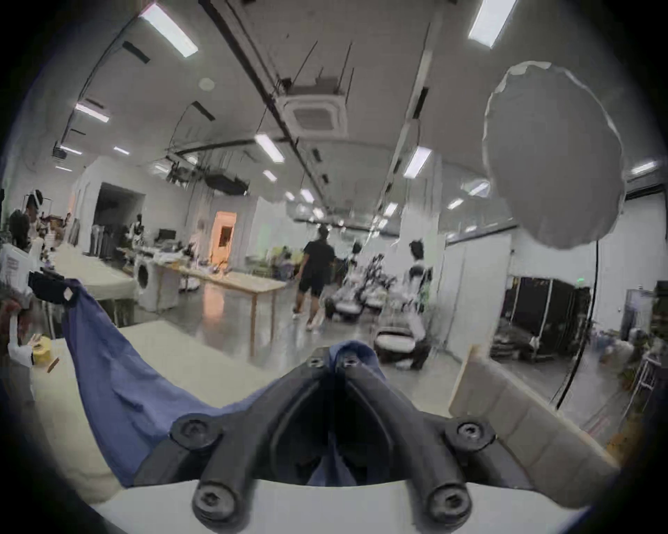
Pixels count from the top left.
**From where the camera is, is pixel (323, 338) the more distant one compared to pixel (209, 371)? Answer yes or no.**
Yes.

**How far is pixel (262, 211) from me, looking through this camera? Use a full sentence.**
The camera sees pixel (262, 211) at a depth of 719 cm.

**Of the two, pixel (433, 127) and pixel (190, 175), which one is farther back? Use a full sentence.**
From the camera's viewpoint, the farther of pixel (433, 127) and pixel (190, 175) is pixel (190, 175).

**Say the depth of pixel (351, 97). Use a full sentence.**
The photo places pixel (351, 97) at a depth of 369 cm.

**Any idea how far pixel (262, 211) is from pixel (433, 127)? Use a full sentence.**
Pixel (433, 127) lies at a distance from pixel (262, 211) of about 652 cm.

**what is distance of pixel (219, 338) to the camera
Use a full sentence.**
Pixel (219, 338) lies at roughly 207 cm from the camera.

